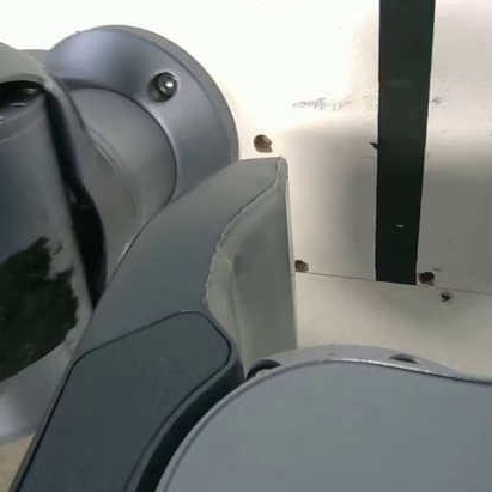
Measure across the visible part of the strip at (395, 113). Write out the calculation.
True span ≈ 1.9 cm
Endpoints: (378, 112), (426, 115)
Apparent span = √((426 − 378)² + (115 − 112)²) = 48 px
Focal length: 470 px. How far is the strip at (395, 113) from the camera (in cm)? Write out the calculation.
Depth = focal length × true span / apparent span = 470 × 1.9 / 48 = 18.6 cm
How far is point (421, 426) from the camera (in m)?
0.053
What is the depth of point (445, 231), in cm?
21.4
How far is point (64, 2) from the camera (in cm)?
20.7
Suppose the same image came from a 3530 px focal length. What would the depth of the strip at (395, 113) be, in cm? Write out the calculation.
Depth = focal length × true span / apparent span = 3530 × 1.9 / 48 = 139.7 cm
